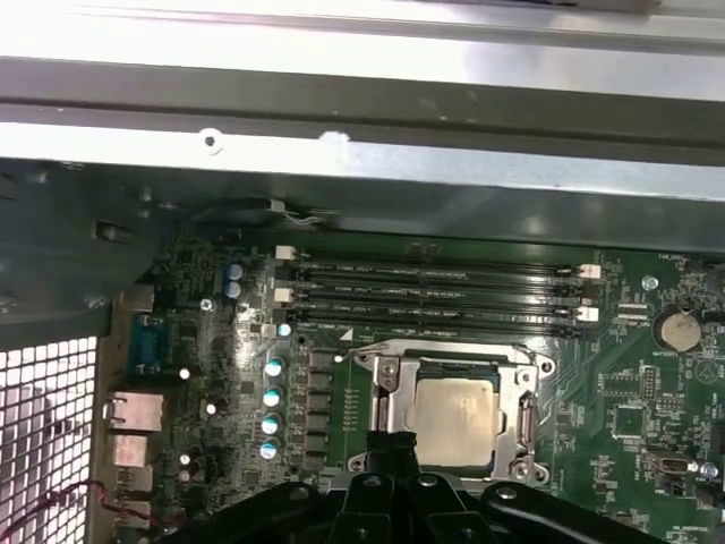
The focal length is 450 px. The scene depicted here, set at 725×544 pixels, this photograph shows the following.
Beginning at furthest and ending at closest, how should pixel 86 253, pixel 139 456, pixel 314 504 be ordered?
pixel 139 456
pixel 86 253
pixel 314 504

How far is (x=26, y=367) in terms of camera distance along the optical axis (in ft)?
0.50

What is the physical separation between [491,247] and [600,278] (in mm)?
60

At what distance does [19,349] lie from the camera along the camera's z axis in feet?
0.49

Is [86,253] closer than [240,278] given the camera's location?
Yes

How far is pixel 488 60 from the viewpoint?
259 millimetres

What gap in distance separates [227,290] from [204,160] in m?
0.15

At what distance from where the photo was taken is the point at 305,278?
0.23m

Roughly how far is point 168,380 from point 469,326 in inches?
5.99

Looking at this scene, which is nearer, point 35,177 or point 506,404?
point 35,177

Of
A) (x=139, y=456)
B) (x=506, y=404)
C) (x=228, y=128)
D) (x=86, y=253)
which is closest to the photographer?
(x=228, y=128)

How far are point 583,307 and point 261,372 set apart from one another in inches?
6.37

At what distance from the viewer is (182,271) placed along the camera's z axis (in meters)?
0.23

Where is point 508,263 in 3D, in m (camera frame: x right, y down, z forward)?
(0.076, -0.007, 0.229)

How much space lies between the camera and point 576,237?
204 millimetres

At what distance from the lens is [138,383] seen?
0.21m

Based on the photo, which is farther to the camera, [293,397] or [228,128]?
[293,397]

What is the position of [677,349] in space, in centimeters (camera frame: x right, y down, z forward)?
(16.0, 3.7, 22.4)

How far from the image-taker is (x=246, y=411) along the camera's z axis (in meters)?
0.23

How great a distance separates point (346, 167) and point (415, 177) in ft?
0.04

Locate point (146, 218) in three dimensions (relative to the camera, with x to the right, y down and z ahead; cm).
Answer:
(-8.2, -2.3, 17.1)

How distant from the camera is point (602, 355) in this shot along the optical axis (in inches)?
9.06

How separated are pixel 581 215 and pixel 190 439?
0.681 feet
